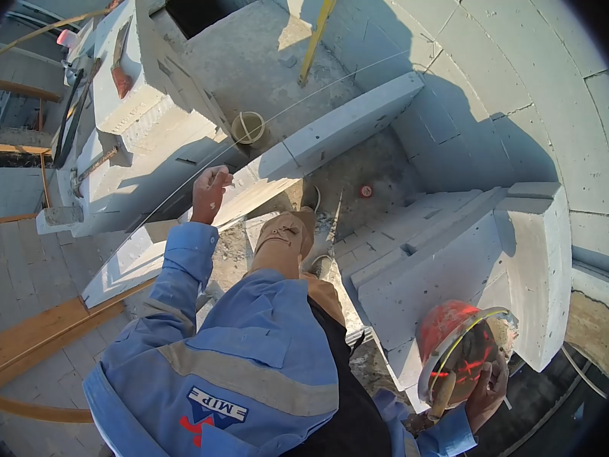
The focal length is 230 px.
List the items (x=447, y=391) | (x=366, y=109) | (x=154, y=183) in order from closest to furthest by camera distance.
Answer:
(x=447, y=391) < (x=366, y=109) < (x=154, y=183)

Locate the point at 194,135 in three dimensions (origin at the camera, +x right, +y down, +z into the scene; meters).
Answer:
(-0.377, -0.328, 0.704)

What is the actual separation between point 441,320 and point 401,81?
0.787 metres

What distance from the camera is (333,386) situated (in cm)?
21.2

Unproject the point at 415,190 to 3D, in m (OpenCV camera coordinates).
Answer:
(0.656, -0.226, 1.259)

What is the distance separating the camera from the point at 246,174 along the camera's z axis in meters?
0.753

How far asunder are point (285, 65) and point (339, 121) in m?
0.895

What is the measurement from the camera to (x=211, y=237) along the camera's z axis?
0.455 m

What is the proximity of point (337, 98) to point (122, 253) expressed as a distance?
1.363 m

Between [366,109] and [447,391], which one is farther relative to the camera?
[366,109]

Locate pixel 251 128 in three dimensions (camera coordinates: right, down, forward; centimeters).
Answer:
(-25.9, -50.7, 108.4)

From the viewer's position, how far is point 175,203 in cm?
113.8

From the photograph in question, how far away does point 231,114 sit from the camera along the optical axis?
1268 millimetres

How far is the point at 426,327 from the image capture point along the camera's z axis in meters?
0.473

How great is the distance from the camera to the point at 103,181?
0.502m

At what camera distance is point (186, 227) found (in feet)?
1.411

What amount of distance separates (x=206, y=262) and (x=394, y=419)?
1.467 ft

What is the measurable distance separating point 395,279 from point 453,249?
17.2 centimetres

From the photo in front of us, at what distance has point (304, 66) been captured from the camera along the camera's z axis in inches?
42.53

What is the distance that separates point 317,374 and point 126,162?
0.782 meters

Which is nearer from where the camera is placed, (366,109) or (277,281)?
(277,281)

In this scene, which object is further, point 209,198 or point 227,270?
point 227,270

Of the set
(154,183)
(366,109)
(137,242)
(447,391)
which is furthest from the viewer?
(154,183)
